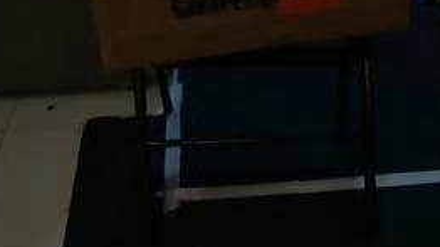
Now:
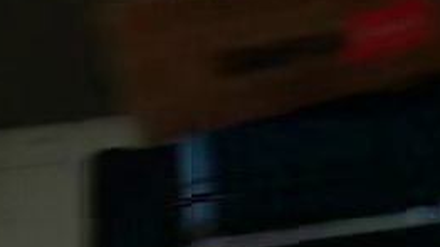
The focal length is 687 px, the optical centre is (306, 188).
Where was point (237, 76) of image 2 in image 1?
[189, 19]
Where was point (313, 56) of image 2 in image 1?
[251, 8]
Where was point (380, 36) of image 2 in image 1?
out of view
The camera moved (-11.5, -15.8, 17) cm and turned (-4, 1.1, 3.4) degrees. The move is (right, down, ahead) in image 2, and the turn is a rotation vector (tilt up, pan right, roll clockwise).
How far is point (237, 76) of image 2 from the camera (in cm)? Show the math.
Match in image 1: (189, 19)
Lens distortion: small
Without the rotation = (189, 19) rotated by (4, -1.1, -3.4) degrees = (161, -26)
Shift in y = -26 - 76 = -102 px
Pixels from centre = -26 - 188 = -214 px
Depth = (focal length × move down - pixels from centre × move ahead) / shift = (687 × (-15.8) - (-214) × 17) / (-102) = (-10854.6 - (-3638)) / (-102) = -7216.6 / (-102) = 70.8 cm
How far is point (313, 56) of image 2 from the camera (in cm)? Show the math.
Match in image 1: (251, 8)
Lens distortion: small
Without the rotation = (251, 8) rotated by (4, -1.1, -3.4) degrees = (224, -41)
Shift in y = -41 - 56 = -97 px
Pixels from centre = -41 - 188 = -229 px
Depth = (focal length × move down - pixels from centre × move ahead) / shift = (687 × (-15.8) - (-229) × 17) / (-97) = (-10854.6 - (-3893)) / (-97) = -6961.6 / (-97) = 71.8 cm
